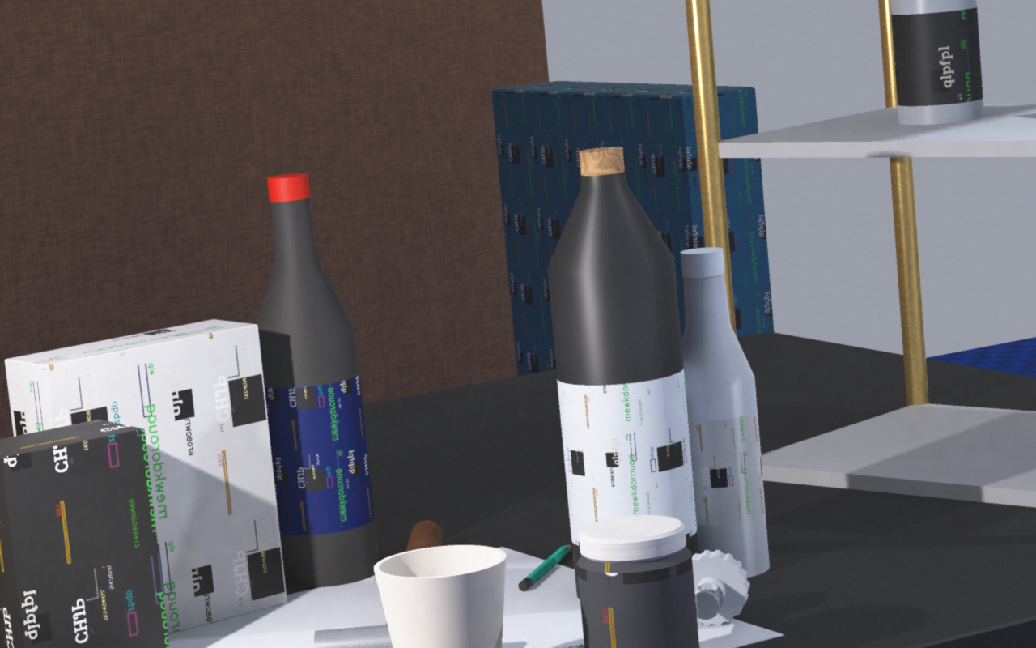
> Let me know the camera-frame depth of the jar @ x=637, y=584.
~1.7m.
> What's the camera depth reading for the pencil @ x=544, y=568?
~2.0m.
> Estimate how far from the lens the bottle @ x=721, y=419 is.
~1.9m.
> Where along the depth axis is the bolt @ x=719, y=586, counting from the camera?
~1.8m.
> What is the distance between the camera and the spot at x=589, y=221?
~1.9m.
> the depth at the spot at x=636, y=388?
~1.9m.
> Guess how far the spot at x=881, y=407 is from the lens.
~2.5m.
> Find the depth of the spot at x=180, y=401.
~1.9m.
